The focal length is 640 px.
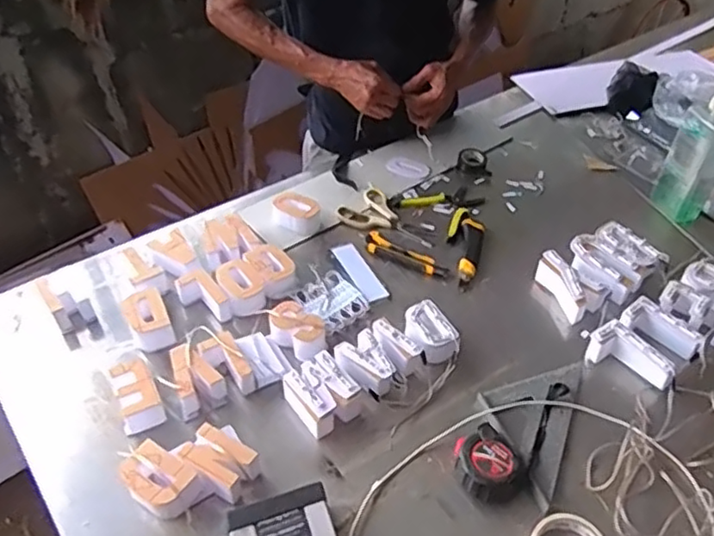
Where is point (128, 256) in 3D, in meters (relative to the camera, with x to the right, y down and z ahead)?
(-0.370, -0.019, 1.070)

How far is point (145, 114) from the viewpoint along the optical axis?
1.79 meters

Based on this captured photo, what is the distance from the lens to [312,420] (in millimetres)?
839

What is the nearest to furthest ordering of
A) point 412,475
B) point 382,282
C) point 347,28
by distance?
1. point 412,475
2. point 382,282
3. point 347,28

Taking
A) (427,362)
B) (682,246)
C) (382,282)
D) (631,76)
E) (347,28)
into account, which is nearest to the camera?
(427,362)

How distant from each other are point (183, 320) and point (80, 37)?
2.943ft

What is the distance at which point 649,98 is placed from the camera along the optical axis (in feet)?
4.84

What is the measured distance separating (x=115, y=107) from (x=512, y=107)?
40.70 inches

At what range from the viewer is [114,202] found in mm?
1849

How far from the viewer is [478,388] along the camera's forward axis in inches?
35.67

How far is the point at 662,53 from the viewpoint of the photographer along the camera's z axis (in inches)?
68.55

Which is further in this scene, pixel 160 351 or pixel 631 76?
pixel 631 76

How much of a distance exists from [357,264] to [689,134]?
0.66m

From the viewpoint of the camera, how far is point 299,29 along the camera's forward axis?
125.6 cm

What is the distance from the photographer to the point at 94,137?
5.691ft

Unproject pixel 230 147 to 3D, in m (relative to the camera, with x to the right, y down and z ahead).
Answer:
(-0.381, -0.366, 1.965)

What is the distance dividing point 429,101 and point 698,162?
51.1 centimetres

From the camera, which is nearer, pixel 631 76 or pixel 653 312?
pixel 653 312

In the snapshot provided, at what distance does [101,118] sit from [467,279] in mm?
1159

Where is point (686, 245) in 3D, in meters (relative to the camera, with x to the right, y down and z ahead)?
(0.634, -0.044, 1.182)

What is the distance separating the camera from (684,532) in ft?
2.44

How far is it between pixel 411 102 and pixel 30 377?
792mm

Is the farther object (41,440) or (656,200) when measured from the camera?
(656,200)
